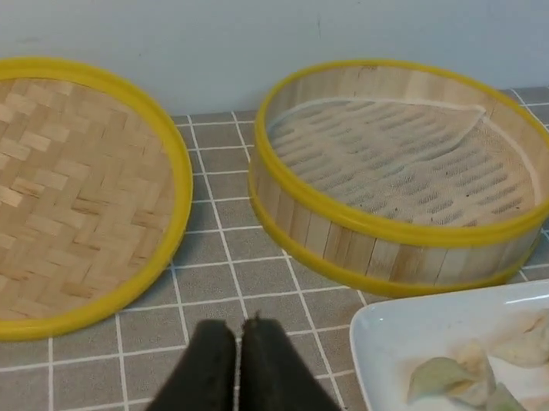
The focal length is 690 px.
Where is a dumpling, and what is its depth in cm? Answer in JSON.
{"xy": [525, 349], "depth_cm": 49.3}
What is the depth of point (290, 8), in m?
0.685
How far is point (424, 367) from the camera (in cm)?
46.1
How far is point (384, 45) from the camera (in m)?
0.739
